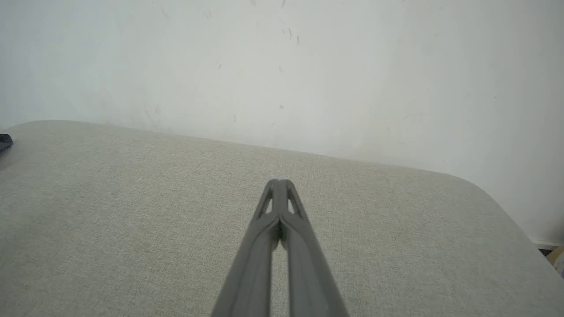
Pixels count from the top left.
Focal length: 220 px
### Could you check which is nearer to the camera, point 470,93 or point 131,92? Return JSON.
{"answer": "point 470,93"}

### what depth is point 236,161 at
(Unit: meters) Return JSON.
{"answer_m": 0.39}

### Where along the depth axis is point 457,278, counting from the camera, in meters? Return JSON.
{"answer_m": 0.23}

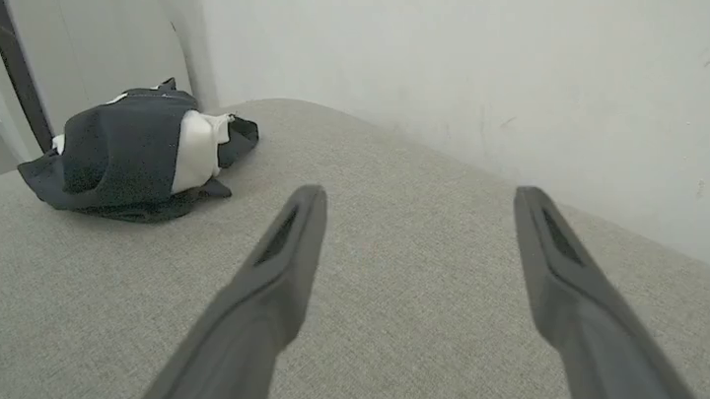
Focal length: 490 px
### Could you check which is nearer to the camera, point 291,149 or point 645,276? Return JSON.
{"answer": "point 645,276"}

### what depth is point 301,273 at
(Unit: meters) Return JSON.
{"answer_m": 0.09}

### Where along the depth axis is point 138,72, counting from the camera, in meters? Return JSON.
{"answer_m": 1.04}

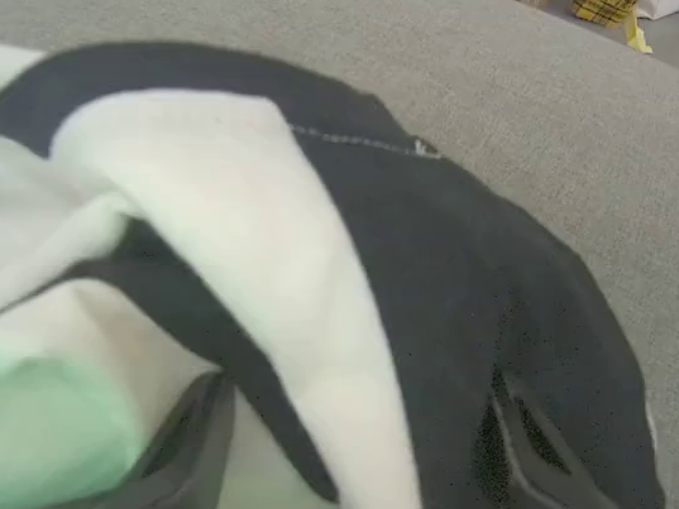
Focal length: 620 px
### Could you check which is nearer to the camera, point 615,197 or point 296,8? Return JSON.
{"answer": "point 615,197"}

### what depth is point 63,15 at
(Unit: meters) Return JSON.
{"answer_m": 0.30}

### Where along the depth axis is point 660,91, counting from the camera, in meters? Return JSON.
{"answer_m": 0.34}

